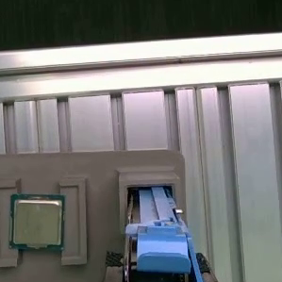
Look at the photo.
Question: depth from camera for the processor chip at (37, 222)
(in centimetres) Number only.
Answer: 25.2

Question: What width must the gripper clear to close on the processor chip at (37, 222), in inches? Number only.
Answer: 1.4

